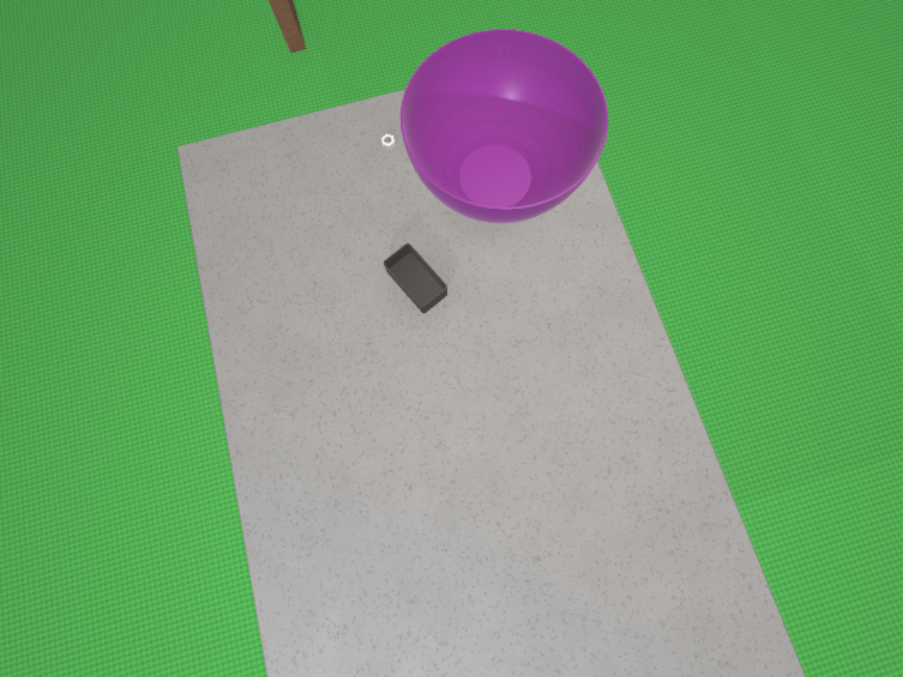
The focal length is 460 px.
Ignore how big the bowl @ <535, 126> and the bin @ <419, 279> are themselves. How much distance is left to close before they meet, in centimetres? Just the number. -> 8
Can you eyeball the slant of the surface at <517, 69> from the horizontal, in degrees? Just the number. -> 70
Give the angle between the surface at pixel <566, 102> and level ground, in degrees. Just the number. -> 67
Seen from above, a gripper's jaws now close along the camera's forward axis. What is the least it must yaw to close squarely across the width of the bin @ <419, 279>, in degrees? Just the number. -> 50
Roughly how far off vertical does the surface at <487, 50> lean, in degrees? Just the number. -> 10
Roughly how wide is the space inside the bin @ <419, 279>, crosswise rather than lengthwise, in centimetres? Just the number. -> 4
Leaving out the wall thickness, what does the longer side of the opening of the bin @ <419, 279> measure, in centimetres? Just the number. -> 9
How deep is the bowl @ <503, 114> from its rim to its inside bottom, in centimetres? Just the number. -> 14
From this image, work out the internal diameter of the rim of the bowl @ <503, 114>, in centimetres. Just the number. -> 25
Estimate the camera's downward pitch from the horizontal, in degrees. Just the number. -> 77
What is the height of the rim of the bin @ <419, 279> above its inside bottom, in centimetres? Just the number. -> 3
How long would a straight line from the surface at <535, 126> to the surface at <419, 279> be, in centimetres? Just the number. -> 29
